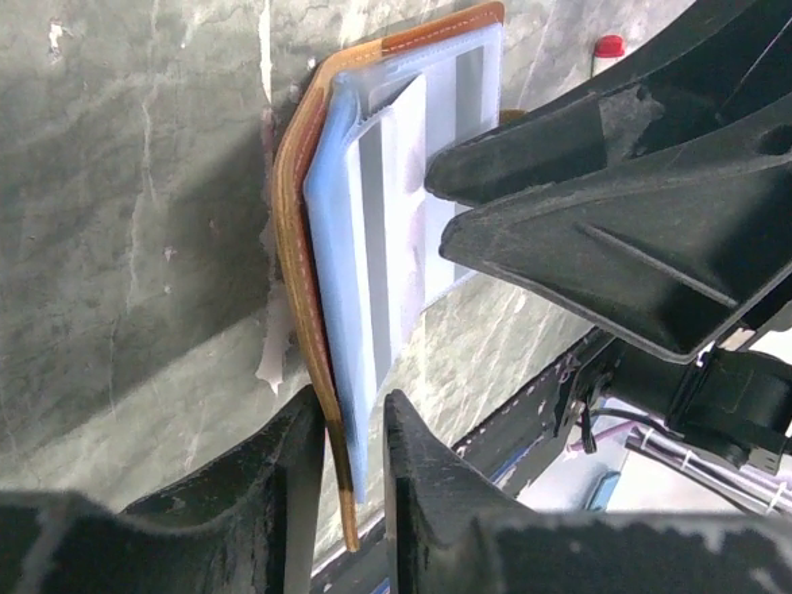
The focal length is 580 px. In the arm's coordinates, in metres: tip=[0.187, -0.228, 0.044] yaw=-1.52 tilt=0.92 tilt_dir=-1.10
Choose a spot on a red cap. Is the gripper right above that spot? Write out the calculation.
Red cap: at (611, 43)
Going straight down, the gripper lands at: (249, 337)
Offset right in the image ≈ 0.207 m
Offset up in the image ≈ 0.065 m
Image right, in the arm's axes = (cos(yaw), sin(yaw)) = (cos(-1.52), sin(-1.52)) = (0.051, -0.999)
Image up, in the arm's axes = (-sin(yaw), cos(yaw)) = (0.999, 0.051)
Move = offset right × image right + offset up × image up = 0.207 × (0.051, -0.999) + 0.065 × (0.999, 0.051) = (0.075, -0.203) m
Goal = tip + move = (0.187, -0.228) + (0.075, -0.203) = (0.262, -0.431) m
Distance to move = √(0.075² + (-0.203)²) = 0.216 m
Lined up (within 0.02 m)? 0.216 ≥ 0.02, so no
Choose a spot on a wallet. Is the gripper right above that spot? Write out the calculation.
Wallet: at (413, 39)
Going straight down, the gripper lands at: (249, 337)
Offset right in the image ≈ 0.063 m
Offset up in the image ≈ 0.075 m
Image right, in the arm's axes = (cos(yaw), sin(yaw)) = (cos(-1.52), sin(-1.52)) = (0.051, -0.999)
Image up, in the arm's axes = (-sin(yaw), cos(yaw)) = (0.999, 0.051)
Move = offset right × image right + offset up × image up = 0.063 × (0.051, -0.999) + 0.075 × (0.999, 0.051) = (0.078, -0.059) m
Goal = tip + move = (0.187, -0.228) + (0.078, -0.059) = (0.265, -0.287) m
Distance to move = √(0.078² + (-0.059)²) = 0.098 m
Lined up (within 0.02 m)? 0.098 ≥ 0.02, so no
